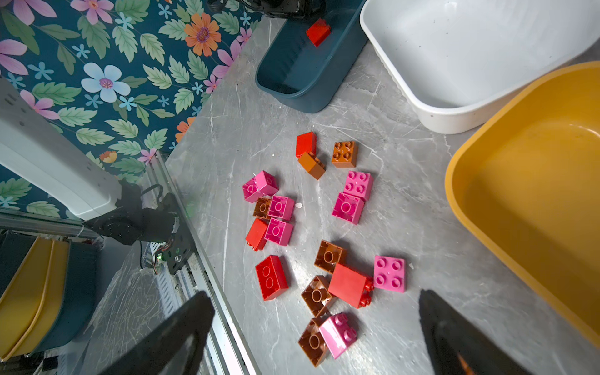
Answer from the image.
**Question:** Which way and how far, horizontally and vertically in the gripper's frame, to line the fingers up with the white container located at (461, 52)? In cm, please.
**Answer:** 20.1cm right; 10.8cm up

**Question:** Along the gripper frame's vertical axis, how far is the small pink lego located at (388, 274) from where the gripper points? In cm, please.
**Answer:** 9.8cm down

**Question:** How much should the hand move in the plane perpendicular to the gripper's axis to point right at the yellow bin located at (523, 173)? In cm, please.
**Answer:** 21.2cm right; 0.1cm up

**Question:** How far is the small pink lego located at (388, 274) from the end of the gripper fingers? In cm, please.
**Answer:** 16.4cm

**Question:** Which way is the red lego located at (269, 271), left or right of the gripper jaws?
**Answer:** left

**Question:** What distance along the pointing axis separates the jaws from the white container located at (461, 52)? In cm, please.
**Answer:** 26.8cm

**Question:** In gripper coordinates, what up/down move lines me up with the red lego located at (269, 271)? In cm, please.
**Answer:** 15.4cm down

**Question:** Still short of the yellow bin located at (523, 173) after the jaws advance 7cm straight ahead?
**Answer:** yes

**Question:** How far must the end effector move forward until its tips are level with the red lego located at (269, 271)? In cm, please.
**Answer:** 15.6cm

